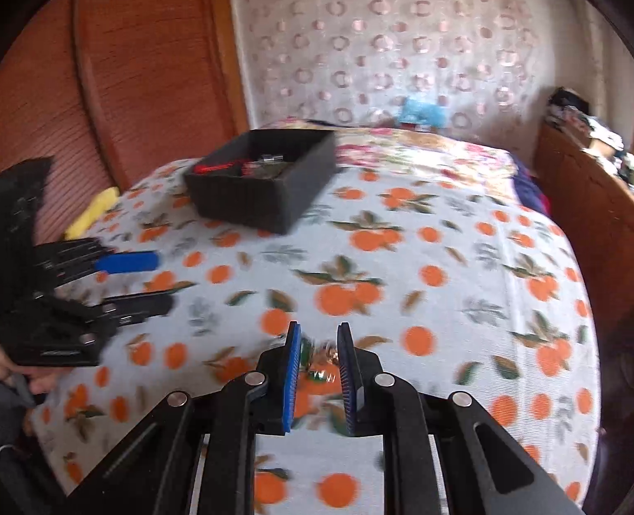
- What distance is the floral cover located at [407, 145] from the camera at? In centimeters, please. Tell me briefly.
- In camera coordinates, the floral cover located at [407, 145] has a depth of 108 cm.
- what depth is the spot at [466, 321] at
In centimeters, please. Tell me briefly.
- From the lens, the spot at [466, 321] is about 15 cm away.
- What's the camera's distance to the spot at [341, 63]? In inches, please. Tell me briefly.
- The range from the camera to the spot at [341, 63] is 60 in.
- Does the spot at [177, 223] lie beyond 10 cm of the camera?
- Yes
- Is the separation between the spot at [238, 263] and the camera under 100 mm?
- No
